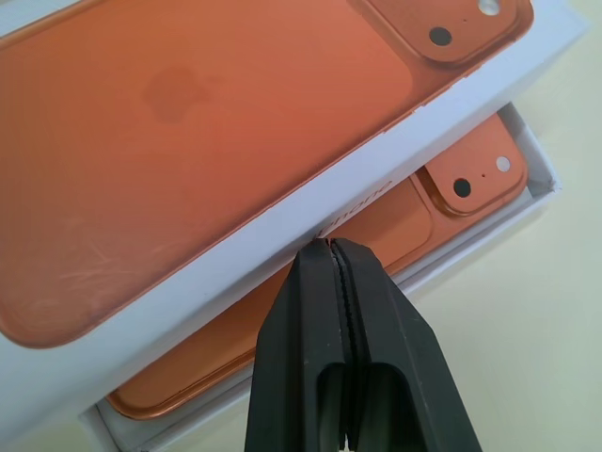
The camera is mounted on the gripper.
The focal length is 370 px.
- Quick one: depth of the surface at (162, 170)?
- The distance from the camera to the surface at (162, 170) is 0.088 meters.
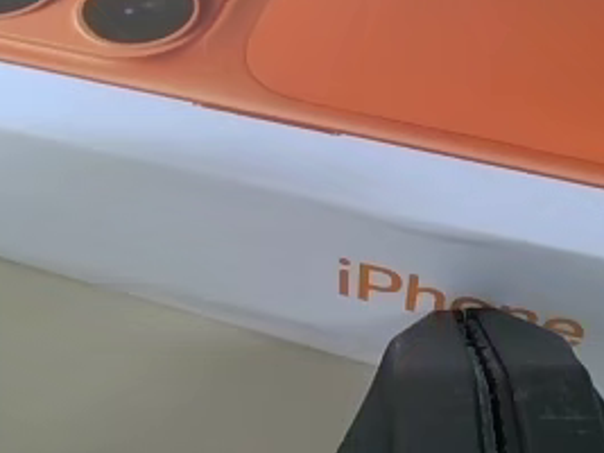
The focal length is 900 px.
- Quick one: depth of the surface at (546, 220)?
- The distance from the camera to the surface at (546, 220) is 0.089 meters.
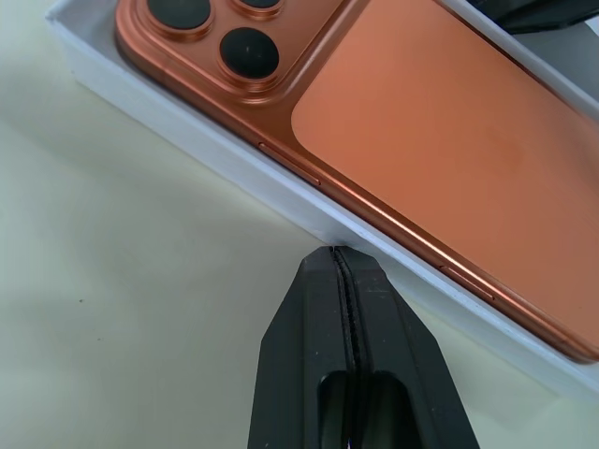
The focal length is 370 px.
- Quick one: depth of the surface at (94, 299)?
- The distance from the camera to the surface at (94, 299) is 0.085 meters.
